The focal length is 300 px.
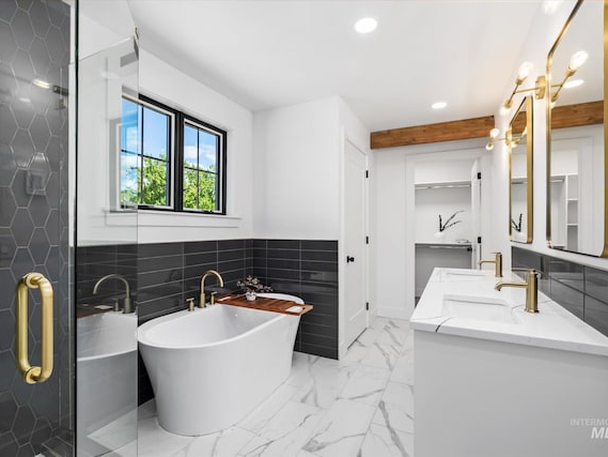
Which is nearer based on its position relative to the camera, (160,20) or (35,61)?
(35,61)

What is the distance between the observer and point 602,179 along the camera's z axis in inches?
40.1

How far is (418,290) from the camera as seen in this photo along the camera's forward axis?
4.97m

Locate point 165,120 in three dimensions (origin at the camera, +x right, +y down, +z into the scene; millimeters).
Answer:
(-1138, -885, 2479)

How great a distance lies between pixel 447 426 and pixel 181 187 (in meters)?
2.36

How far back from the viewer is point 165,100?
2.33 metres

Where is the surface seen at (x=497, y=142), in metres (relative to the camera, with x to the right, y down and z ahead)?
(1.98, -0.88, 3.09)

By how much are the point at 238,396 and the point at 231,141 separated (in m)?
2.26

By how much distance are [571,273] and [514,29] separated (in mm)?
1584

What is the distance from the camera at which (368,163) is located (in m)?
3.86

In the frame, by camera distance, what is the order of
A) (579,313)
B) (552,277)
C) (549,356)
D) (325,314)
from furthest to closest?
1. (325,314)
2. (552,277)
3. (579,313)
4. (549,356)

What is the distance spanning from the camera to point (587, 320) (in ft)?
3.62

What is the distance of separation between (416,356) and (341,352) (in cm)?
186

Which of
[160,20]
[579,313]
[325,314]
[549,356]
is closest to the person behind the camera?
[549,356]

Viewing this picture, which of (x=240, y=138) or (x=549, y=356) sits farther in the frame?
(x=240, y=138)

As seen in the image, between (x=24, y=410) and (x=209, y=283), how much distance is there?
140 centimetres

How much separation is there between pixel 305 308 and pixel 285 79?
1.95m

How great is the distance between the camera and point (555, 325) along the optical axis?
1.10 meters

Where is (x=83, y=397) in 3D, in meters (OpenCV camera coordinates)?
(-0.76, 0.58, 1.05)

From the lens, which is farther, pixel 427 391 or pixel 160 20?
pixel 160 20

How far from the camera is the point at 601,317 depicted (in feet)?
3.32

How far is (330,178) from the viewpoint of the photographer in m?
2.89

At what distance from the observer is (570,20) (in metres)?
1.29
